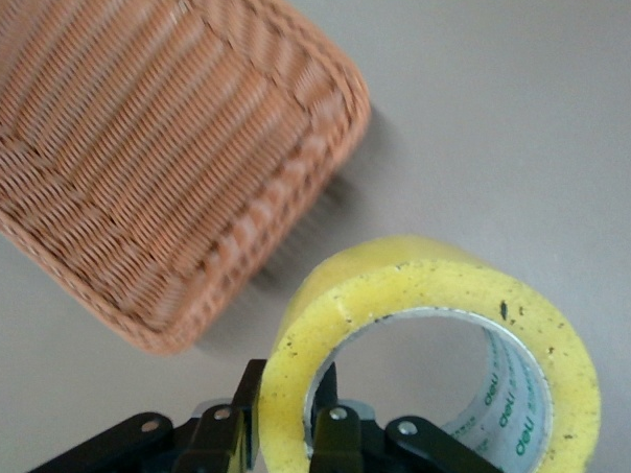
[request] Which sits closer to the camera, pixel 307,364 or the worktop @ 521,116, in this frame? Reply in plain English.
[reply] That would be pixel 307,364.
[request] Not the pixel distance, the real one: how far is pixel 510,312 from the worktop @ 521,116 in centimetres? Reply in plain English.
[reply] Just about 23.7 cm.
[request] Find the real distance, not the image one, between pixel 191,199 and pixel 477,185. Measure in centimetres. Reply in plain English.
[reply] roughly 22.5 cm
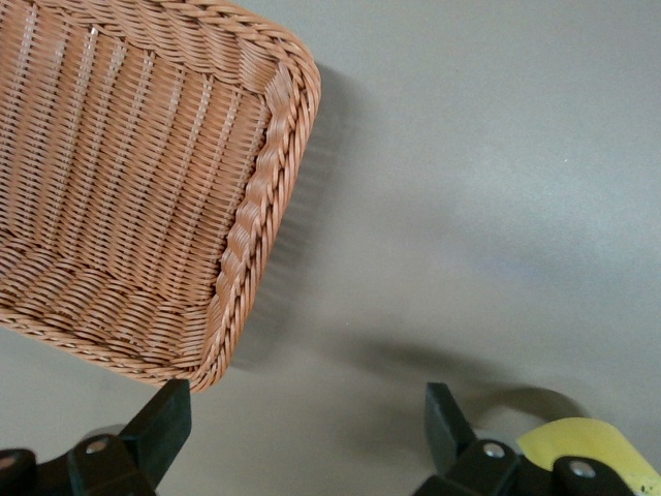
[request] Which sits closer to the camera, pixel 575,257 or the reddish-brown woven wicker basket @ 253,222, in this frame? Reply in plain English.
[reply] That would be the reddish-brown woven wicker basket @ 253,222.
[request] Not the pixel distance, the real one: how far is pixel 448,225 from the reddish-brown woven wicker basket @ 253,222 in centimetres? Reply in plain English.
[reply] Just about 14.8 cm.
[request] Find the real distance, not the image one, between pixel 350,138 and pixel 95,321. Measure in centimetres. Reply in plain English.
[reply] roughly 23.0 cm
